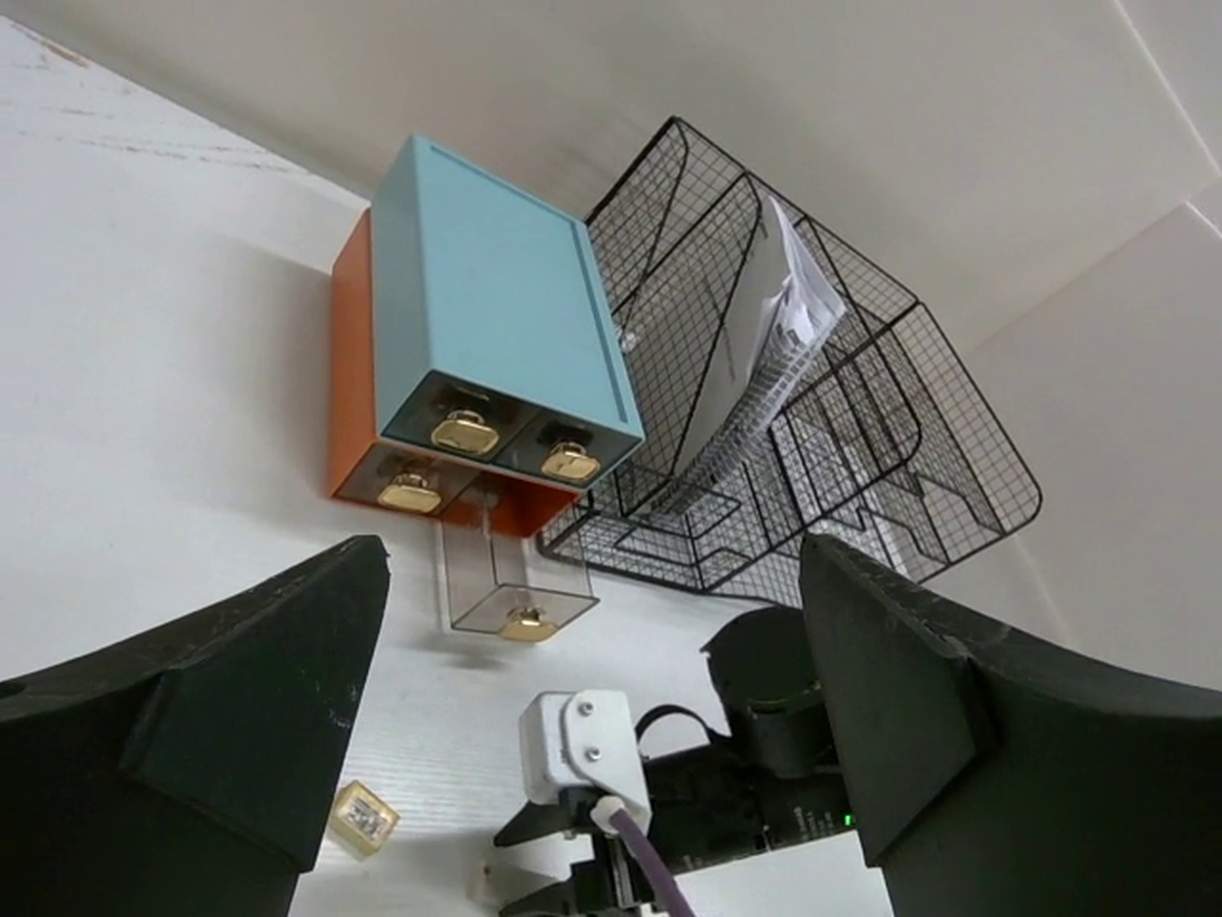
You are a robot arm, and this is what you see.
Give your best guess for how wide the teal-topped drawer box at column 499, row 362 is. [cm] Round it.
17 centimetres
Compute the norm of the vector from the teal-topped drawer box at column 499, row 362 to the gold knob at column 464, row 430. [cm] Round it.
5 centimetres
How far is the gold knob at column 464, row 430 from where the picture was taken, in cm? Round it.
44 centimetres
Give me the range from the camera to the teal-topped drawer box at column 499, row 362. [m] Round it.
0.45 metres
